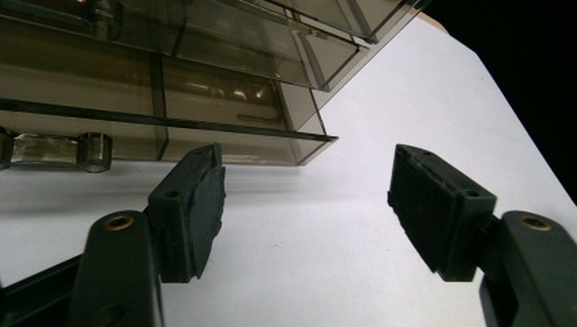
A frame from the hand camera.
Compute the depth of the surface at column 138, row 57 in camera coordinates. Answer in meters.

0.143

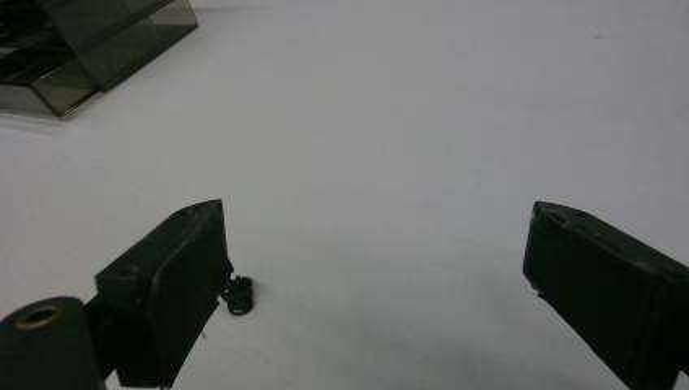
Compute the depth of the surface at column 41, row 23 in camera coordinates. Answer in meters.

0.276

